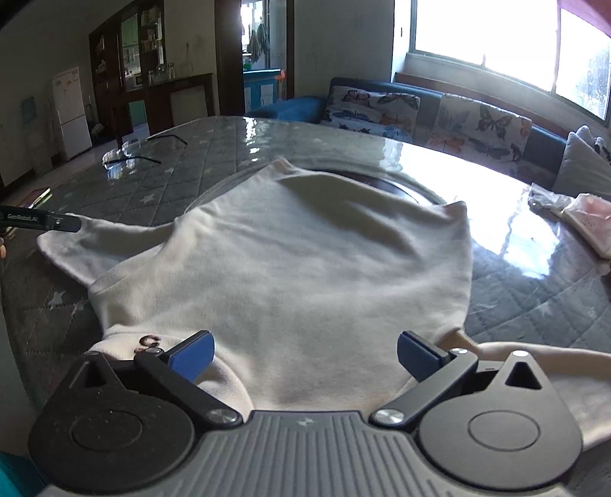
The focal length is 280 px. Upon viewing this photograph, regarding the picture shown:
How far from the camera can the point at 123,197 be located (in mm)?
344

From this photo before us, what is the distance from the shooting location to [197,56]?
2038 mm

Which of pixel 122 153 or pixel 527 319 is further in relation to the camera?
pixel 122 153

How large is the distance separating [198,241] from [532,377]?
27.0 cm

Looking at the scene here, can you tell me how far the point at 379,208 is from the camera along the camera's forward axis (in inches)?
11.51

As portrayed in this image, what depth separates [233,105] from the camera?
7.886ft

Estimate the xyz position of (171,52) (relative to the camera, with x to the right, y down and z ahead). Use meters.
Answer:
(-1.426, -2.241, 2.107)

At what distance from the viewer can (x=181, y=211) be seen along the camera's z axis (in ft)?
1.01

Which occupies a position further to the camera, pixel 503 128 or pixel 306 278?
pixel 503 128

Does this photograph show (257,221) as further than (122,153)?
No

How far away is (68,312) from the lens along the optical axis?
184 mm

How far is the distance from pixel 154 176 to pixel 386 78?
6.001 ft

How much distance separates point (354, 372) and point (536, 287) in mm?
215

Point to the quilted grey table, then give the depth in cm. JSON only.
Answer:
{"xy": [214, 160], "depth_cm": 43.2}

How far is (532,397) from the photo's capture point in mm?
49

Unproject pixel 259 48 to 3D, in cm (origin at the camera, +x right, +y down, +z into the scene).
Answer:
(-64.8, -297.8, 303.6)

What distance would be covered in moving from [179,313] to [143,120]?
4.77 metres

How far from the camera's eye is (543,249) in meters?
0.26
